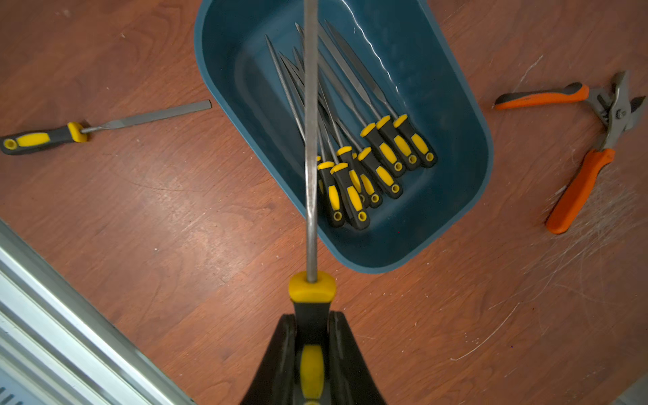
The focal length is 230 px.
[request] Does the camera see pixel [433, 127] from a shorter distance than pixel [452, 319]?
[reply] yep
[request] How much farther from the viewer is pixel [510, 80] than pixel [130, 33]? Use inches.
[reply] 2.2
[request] What's the z-distance of pixel [76, 240] from the camera? Use inches.
[reply] 8.8
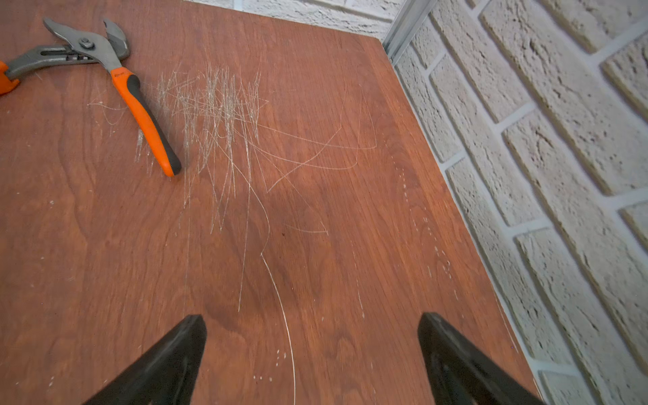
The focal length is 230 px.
[request] Does the camera see pixel [292, 289] from a shorter distance than pixel [505, 122]?
[reply] yep
[request] How much farther from the viewer is pixel [438, 40] than pixel [469, 363]? Use inches.
[reply] 12.1
[request] What's the z-distance of pixel [183, 59] from the camera? Use inches.
[reply] 9.9
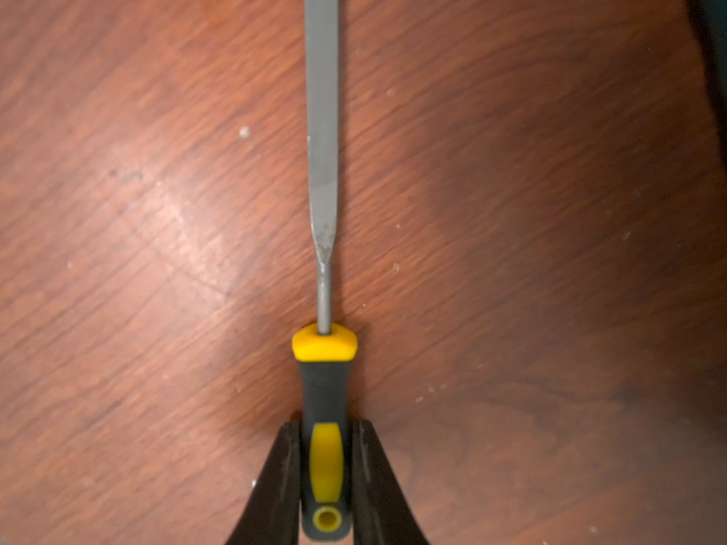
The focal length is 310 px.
[request] Does the camera see pixel [539, 260] from a shorter distance than pixel [331, 134]?
[reply] nope
[request] What's the z-distance of pixel [72, 448] from the camera? Use inches.
[reply] 3.3
